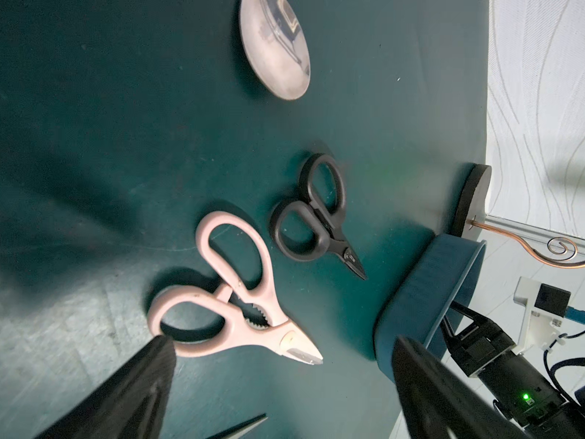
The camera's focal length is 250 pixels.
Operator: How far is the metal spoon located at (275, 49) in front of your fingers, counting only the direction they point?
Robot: 71 mm
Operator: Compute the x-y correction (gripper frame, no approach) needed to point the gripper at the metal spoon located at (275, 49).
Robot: left by 4 mm / up by 100 mm
